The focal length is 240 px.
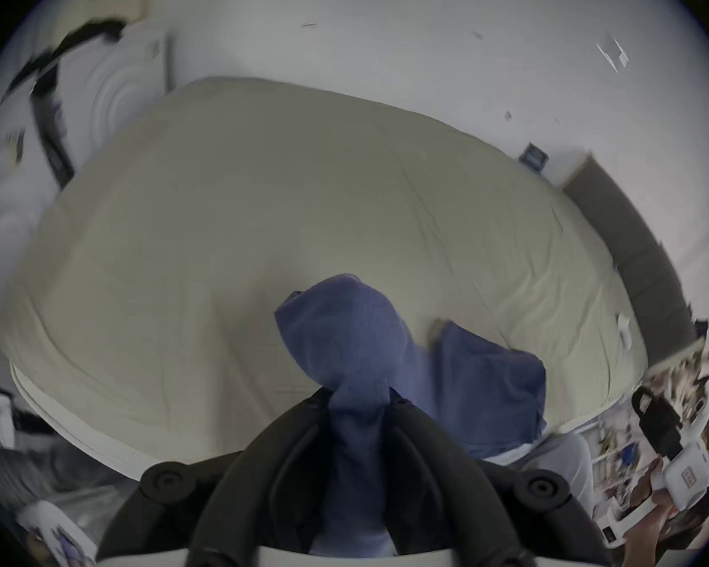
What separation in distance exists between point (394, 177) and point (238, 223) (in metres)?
0.331

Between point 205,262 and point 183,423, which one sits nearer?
point 183,423

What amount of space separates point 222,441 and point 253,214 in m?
0.311

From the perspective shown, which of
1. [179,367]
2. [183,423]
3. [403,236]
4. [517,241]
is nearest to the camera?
[183,423]

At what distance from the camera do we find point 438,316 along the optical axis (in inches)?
12.90

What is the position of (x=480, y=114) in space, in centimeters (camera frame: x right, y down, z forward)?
(58.9, -80.6, 85.9)

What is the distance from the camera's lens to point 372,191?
0.437 meters

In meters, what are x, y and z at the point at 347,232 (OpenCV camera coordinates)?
(-0.011, -0.079, 0.367)

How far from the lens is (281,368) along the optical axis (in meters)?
0.245

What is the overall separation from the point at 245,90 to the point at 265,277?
81.2 cm

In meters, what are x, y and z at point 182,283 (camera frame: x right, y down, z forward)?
(-0.222, -0.002, 0.262)

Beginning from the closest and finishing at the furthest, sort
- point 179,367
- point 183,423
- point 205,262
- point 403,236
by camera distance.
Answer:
point 183,423
point 179,367
point 205,262
point 403,236

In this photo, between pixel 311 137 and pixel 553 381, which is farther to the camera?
pixel 311 137

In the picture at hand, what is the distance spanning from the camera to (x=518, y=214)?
1.886ft

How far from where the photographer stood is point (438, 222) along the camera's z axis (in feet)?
1.435

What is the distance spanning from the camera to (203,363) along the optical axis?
0.224m

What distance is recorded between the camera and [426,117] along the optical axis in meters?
0.853

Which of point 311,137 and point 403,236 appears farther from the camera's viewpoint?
point 311,137

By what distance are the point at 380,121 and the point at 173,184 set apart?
629 millimetres

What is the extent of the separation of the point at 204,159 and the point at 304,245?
31.0 centimetres

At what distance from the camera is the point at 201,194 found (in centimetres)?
34.0

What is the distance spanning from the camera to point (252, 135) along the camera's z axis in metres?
0.460

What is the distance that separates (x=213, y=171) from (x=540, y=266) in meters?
0.745
